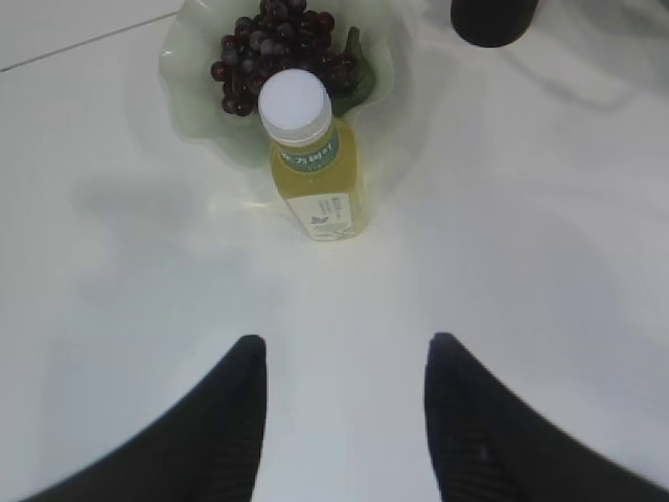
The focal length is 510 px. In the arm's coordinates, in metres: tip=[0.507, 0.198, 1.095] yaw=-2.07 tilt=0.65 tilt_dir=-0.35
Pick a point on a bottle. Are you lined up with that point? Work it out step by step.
Bottle: pixel (315, 173)
Where the gripper would land if it went straight down: (380, 375)
Error right in the picture ≈ -0.037 m
Error up in the picture ≈ 0.127 m
Picture right, in the arm's axes = (cos(yaw), sin(yaw)) = (cos(-2.07), sin(-2.07)) = (-0.479, -0.878)
Picture up, in the arm's axes = (-sin(yaw), cos(yaw)) = (0.878, -0.479)
Move = error right × picture right + error up × picture up = -0.037 × (-0.479, -0.878) + 0.127 × (0.878, -0.479) = (0.129, -0.028) m
Target = tip + move = (0.507, 0.198) + (0.129, -0.028) = (0.636, 0.170) m
Length of the move = √(0.129² + (-0.028)²) = 0.132 m
Lined up (within 0.02 m)? 0.132 ≥ 0.02, so no
